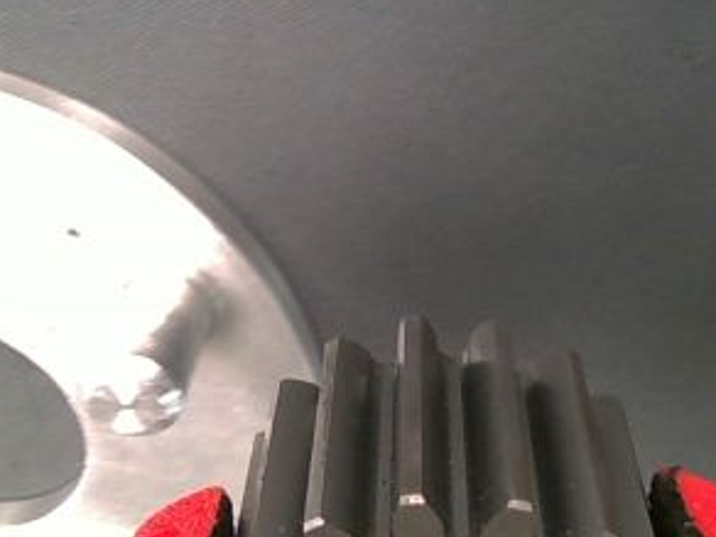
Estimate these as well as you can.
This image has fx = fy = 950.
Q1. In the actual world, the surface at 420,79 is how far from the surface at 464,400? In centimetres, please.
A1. 6.0

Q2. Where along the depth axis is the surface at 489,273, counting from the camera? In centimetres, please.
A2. 15.1

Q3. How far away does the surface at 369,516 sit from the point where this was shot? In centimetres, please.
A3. 8.2

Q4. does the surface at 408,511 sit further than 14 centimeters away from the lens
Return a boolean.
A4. false

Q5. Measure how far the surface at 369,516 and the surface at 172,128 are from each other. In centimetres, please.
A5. 7.9

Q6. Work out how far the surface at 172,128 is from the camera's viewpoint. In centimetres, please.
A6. 14.2

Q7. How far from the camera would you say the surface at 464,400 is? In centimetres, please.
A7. 9.1

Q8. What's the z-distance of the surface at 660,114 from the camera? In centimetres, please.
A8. 13.6

